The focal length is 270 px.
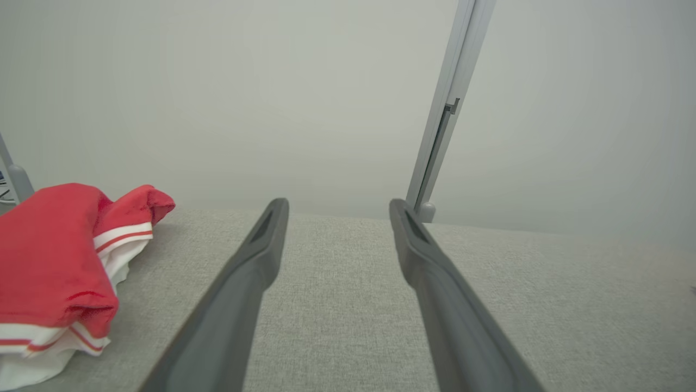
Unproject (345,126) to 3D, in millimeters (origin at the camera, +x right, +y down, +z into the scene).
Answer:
(-4, -137, 578)

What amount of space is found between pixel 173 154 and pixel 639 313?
2.678 feet

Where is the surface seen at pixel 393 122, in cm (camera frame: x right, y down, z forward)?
(10.2, -14.3, 57.7)

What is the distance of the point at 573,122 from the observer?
0.586 m

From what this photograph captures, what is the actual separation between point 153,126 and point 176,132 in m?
0.050

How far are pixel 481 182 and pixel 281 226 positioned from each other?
67.6cm

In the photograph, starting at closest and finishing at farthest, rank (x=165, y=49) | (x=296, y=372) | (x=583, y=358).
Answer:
(x=296, y=372) < (x=583, y=358) < (x=165, y=49)

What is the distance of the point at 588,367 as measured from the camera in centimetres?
20.4

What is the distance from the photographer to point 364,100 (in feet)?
1.819

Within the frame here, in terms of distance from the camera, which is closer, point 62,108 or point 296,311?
point 296,311

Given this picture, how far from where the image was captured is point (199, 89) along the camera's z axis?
0.537 meters

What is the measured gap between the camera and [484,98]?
1.857 feet

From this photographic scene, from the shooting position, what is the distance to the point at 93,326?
6.20 inches

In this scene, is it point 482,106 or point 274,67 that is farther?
point 482,106

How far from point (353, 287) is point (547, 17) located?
0.619 meters

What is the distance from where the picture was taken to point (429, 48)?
0.510 m

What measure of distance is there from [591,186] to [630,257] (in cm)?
37.6

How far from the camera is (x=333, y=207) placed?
2.221 feet

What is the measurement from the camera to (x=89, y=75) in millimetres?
519

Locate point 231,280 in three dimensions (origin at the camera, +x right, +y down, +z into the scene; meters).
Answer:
(-0.029, 0.024, 0.067)

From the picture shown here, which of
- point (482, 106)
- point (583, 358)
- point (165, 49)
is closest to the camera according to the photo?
point (583, 358)

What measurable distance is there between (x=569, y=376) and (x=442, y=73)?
511 millimetres

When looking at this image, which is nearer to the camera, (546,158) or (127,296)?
(127,296)
